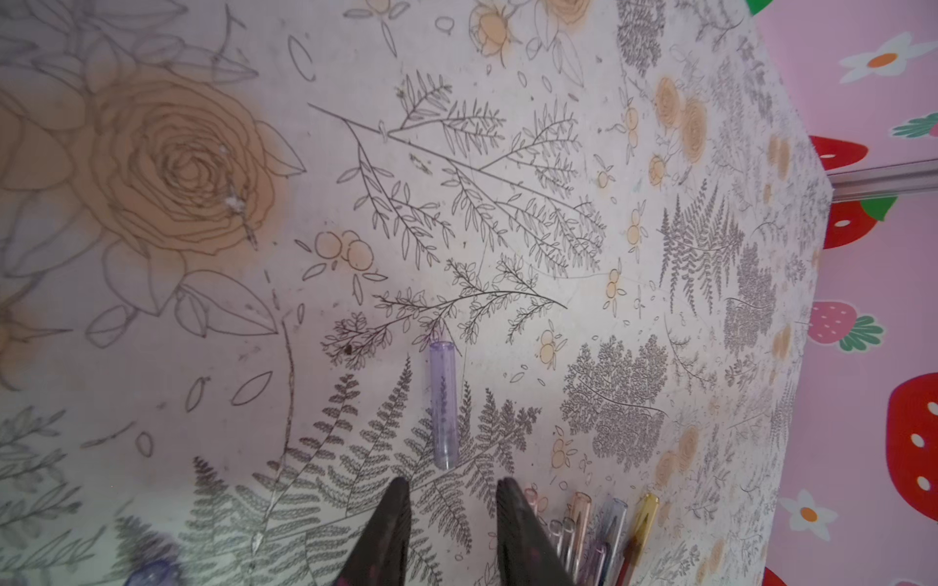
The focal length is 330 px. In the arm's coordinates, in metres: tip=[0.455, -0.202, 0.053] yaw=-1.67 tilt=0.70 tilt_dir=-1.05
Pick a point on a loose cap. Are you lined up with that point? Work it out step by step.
Loose cap: pixel (443, 404)
Going straight down, the gripper lands at: (402, 438)
Error right in the picture ≈ 0.016 m
Error up in the picture ≈ 0.010 m
Picture right, in the arm's axes = (cos(yaw), sin(yaw)) = (cos(-1.67), sin(-1.67)) = (-0.099, -0.995)
Picture up, in the arm's axes = (-sin(yaw), cos(yaw)) = (0.995, -0.099)
Move = error right × picture right + error up × picture up = 0.016 × (-0.099, -0.995) + 0.010 × (0.995, -0.099) = (0.008, -0.017) m
Target = tip + move = (0.455, -0.202) + (0.008, -0.017) = (0.463, -0.219) m
Length of the move = √(0.008² + (-0.017)²) = 0.019 m
Lined up (within 0.02 m)? 0.019 < 0.02, so yes
